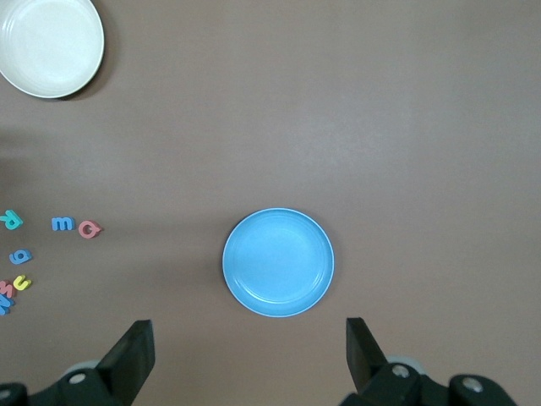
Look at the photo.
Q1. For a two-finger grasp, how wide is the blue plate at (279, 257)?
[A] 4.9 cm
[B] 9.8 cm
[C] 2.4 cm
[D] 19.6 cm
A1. D

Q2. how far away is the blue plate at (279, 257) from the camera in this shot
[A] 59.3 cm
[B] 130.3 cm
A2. A

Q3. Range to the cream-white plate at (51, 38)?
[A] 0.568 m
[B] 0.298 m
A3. A

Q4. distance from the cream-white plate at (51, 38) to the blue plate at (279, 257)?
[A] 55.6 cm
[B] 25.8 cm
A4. A

